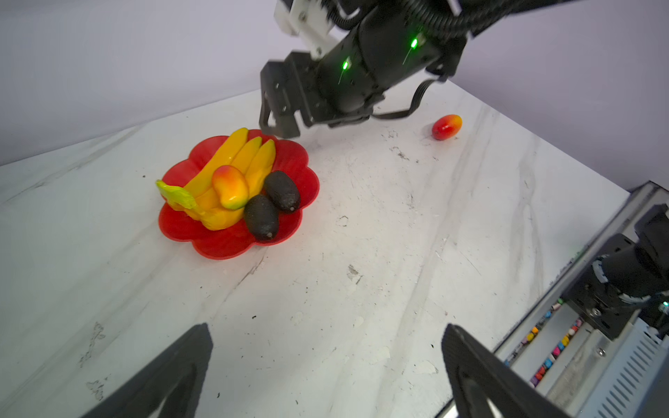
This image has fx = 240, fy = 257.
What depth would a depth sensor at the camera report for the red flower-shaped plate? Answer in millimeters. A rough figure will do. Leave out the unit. 452
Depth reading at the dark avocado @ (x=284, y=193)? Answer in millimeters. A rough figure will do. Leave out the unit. 373
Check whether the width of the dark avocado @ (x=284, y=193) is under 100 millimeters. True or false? True
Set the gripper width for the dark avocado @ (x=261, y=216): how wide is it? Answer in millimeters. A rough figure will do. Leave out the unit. 52
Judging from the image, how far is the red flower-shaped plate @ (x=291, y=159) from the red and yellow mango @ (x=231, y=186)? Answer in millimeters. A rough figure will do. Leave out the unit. 138
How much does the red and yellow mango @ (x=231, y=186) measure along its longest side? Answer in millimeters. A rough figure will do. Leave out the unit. 68
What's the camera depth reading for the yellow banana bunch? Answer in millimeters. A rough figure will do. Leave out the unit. 364
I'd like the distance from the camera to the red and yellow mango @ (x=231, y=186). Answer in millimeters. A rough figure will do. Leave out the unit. 351
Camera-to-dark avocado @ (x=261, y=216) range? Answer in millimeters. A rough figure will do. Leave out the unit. 347
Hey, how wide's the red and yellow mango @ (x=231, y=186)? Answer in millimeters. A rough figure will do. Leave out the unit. 47
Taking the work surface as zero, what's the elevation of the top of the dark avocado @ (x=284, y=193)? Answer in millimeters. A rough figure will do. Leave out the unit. 58
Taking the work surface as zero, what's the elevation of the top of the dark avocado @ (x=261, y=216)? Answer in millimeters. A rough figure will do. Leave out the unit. 59
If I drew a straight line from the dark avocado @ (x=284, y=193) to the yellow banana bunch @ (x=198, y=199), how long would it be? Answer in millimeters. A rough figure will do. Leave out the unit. 132
